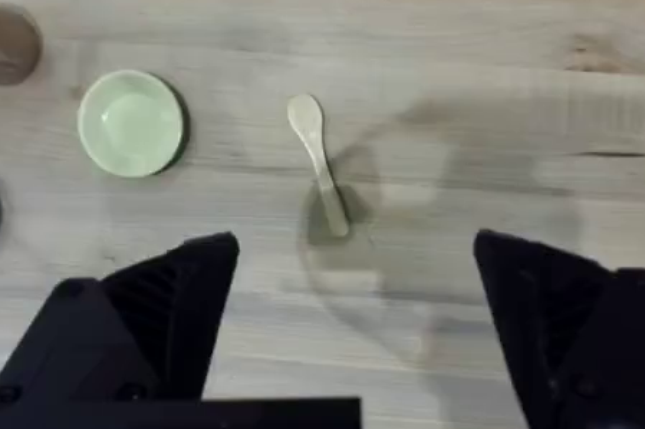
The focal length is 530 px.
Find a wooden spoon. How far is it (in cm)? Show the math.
Location: (318, 162)
Endpoints: (300, 94), (333, 234)
Span in the image = √((333 - 300)² + (234 - 94)²) = 144 px
Actual span ≈ 10.8 cm
Distance = focal length · actual span / span in the image = 530 · 10.8 / 144 = 39.8 cm
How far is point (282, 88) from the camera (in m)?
0.392
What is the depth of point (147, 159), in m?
0.397
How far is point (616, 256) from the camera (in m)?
0.394
